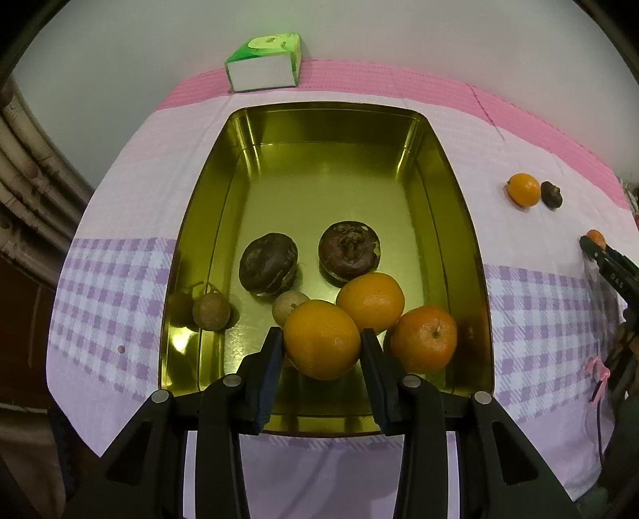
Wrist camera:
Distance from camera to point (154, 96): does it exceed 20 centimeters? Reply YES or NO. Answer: YES
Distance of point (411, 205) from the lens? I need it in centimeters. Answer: 19.0 centimeters.
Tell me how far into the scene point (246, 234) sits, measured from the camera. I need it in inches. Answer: I'd say 7.1 inches.
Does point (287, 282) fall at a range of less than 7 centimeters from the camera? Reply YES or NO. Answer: NO
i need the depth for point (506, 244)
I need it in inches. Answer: It's 7.0 inches away.
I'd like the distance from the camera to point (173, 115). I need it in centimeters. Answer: Estimated at 26.5 centimeters.
